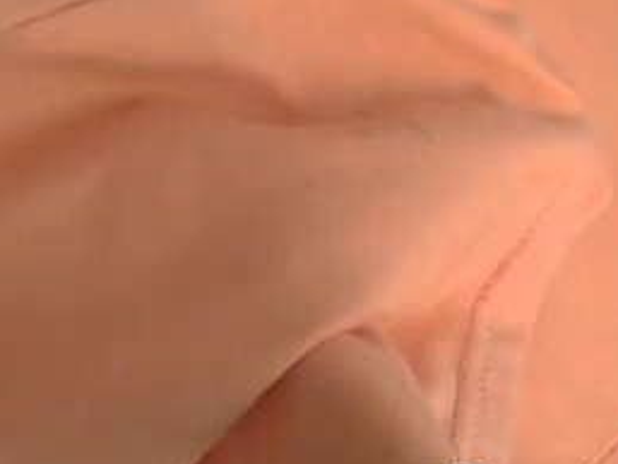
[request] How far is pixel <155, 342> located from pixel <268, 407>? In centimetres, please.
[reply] 2.3
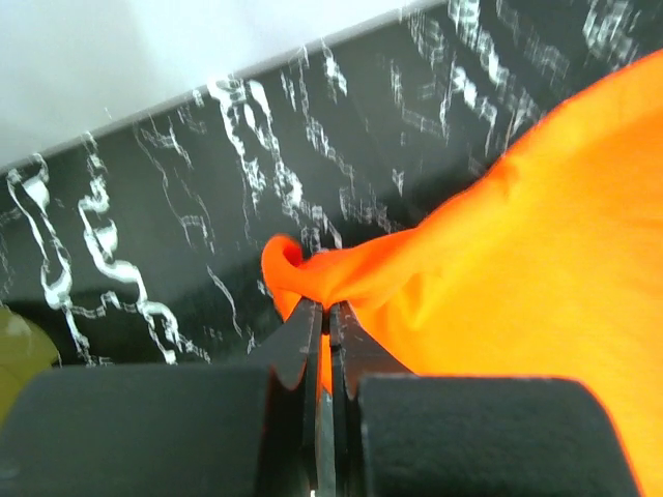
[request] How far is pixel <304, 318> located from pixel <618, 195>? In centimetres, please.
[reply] 29.4
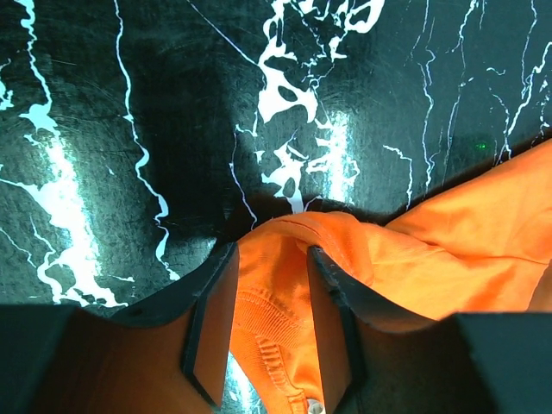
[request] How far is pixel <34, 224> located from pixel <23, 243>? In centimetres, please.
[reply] 0.9
